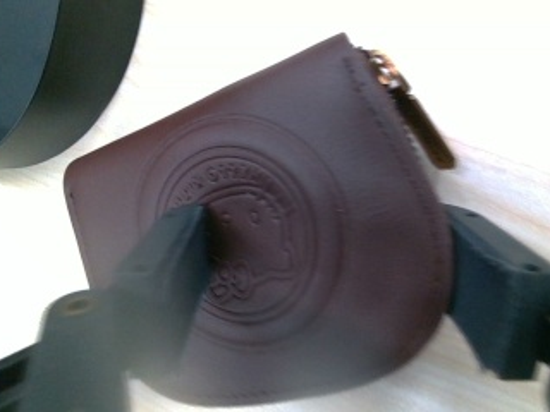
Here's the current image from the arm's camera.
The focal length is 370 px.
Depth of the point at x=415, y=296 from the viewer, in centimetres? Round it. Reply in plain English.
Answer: The distance from the camera to the point at x=415, y=296 is 9 centimetres.
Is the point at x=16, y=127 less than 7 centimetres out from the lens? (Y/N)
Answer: N
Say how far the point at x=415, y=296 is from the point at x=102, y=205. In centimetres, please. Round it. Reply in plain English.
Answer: A string stretched from the point at x=415, y=296 to the point at x=102, y=205 would measure 9 centimetres.
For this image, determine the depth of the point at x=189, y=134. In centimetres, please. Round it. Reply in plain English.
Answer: The depth of the point at x=189, y=134 is 10 centimetres.
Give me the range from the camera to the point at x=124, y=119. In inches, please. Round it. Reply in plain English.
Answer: The estimated depth of the point at x=124, y=119 from the camera is 5 inches.
